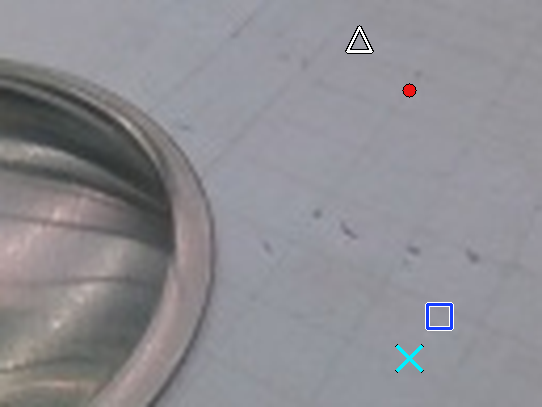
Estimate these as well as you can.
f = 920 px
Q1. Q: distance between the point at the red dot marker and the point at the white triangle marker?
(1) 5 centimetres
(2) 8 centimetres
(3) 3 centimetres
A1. 3

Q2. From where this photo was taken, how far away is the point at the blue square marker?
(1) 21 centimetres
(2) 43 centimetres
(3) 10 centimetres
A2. 1

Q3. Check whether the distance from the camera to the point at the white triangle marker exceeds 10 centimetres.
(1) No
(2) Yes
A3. 2

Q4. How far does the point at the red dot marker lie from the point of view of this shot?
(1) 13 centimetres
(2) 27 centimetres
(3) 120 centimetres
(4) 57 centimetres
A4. 2

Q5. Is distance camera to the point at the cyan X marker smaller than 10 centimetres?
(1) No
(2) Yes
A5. 1

